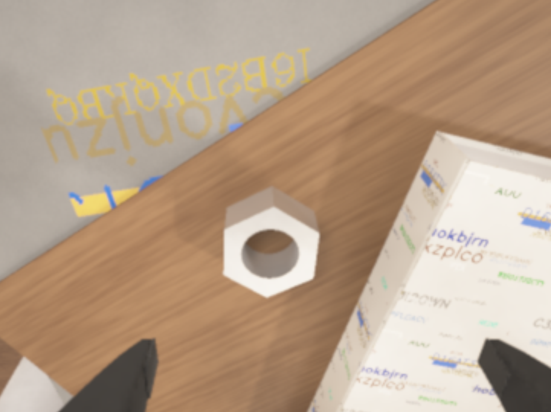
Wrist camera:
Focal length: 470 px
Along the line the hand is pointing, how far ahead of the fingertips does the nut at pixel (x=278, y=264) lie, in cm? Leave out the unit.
4.7
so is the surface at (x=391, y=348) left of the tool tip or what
no
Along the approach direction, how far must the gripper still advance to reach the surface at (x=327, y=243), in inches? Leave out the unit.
2.2
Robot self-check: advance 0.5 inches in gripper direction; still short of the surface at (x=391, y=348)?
yes
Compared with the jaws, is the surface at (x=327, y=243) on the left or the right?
right
